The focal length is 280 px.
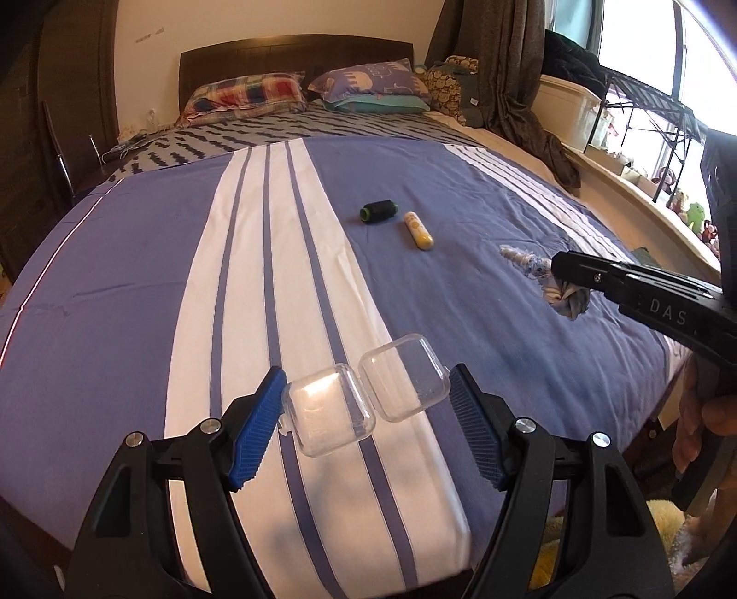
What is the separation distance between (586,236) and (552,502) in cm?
55.8

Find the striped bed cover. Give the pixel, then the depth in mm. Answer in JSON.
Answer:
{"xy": [139, 276], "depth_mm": 277}

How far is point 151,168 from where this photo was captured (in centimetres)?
61.4

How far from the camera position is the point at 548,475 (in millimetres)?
46

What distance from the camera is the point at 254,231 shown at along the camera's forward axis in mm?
358

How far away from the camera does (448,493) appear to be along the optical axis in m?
0.153

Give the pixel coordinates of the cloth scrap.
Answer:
[525, 263]

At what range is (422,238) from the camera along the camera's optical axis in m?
0.351

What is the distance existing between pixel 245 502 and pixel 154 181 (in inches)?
29.29

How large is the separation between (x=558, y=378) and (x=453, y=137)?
108.1cm

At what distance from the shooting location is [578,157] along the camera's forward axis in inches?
32.55

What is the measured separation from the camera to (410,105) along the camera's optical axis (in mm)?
1286

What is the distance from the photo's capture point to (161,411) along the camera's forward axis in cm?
17.0

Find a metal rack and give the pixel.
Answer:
(653, 115)

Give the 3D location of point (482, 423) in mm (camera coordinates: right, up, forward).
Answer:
(34, -37, 74)

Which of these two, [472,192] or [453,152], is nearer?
[472,192]

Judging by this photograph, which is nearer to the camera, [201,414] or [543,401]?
[201,414]

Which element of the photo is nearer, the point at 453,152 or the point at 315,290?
the point at 315,290

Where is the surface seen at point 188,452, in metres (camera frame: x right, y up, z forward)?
(-0.047, -0.040, 0.054)

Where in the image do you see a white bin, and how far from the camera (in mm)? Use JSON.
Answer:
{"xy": [570, 107], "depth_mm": 813}

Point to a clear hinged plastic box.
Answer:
(331, 414)

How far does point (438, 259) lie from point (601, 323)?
0.245 meters
